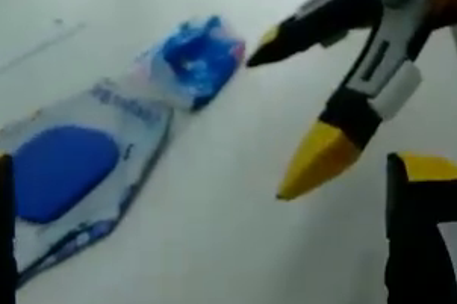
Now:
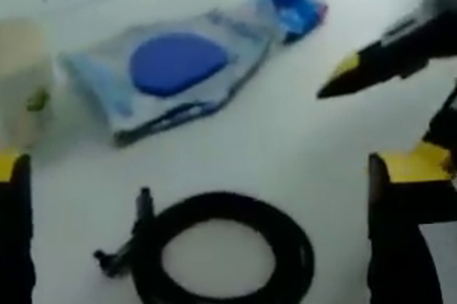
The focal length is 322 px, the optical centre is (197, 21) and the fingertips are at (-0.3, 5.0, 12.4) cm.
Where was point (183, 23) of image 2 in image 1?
[67, 108]
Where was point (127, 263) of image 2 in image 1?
out of view
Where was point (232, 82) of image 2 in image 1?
[124, 191]
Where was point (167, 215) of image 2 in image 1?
out of view
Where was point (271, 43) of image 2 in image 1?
[173, 117]
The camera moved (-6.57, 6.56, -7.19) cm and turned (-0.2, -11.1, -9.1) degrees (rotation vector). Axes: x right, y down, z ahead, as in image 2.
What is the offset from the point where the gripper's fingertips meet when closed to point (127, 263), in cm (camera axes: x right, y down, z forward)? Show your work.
In image 1: out of view, so can't triangulate
Estimated depth ~ 14.3 cm
Right of the camera ~ -4.0 cm
Down from the camera ~ 13.9 cm
From the fingertips = (right, down, depth) - fingertips = (-4.0, 13.9, 14.3) - (-0.3, 5.0, 12.4) = (-3.7, 8.9, 1.9) cm
Is that point where the fingertips would close? no
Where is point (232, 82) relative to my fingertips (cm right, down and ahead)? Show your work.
In image 1: (124, 191)
Lens distortion: too large to triangulate
Estimated depth ~ 30.4 cm
Right of the camera = (x - centre x) * depth / focal length = (232 - 197) * 30.4 / 322 = 3.3 cm
Down from the camera = (y - centre y) * depth / focal length = (82 - 21) * 30.4 / 322 = 5.8 cm
From the fingertips = (right, down, depth) - fingertips = (3.3, 5.8, 30.4) - (-0.3, 5.0, 12.4) = (3.6, 0.8, 18.0) cm
Is that point where the fingertips would close? no
